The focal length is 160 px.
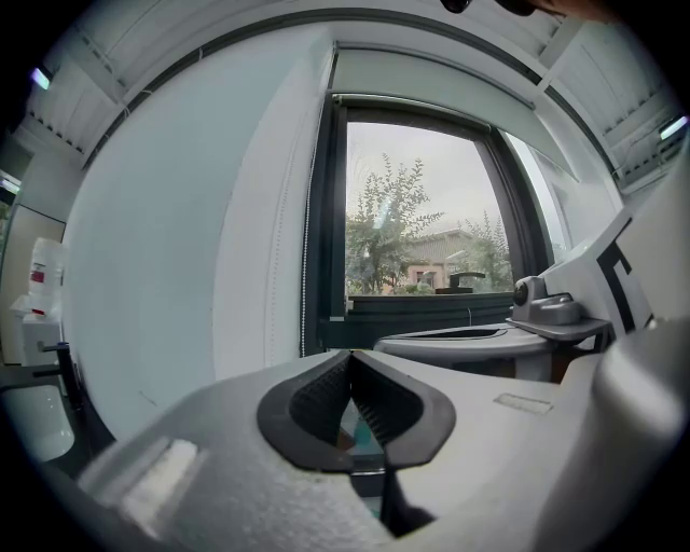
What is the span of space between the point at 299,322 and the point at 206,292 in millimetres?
222

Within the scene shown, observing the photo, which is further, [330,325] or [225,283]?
[330,325]

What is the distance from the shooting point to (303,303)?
0.315m

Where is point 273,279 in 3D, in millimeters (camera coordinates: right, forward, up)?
(-92, 199, -8)

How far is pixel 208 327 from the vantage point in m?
0.100

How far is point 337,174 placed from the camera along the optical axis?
1.333 feet

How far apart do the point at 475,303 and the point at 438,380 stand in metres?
0.430

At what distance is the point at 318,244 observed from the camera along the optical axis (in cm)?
34.0

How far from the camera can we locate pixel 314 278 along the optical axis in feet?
1.078

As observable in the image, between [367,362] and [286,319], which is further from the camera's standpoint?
[286,319]

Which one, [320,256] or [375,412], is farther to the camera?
[320,256]

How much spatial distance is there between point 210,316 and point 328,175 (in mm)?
418

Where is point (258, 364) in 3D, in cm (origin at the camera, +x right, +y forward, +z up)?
(-9.5, 15.2, -10.0)

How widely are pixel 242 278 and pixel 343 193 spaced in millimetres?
352

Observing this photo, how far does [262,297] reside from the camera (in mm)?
171

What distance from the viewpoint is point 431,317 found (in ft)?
1.166

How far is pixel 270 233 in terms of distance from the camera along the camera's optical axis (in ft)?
0.608
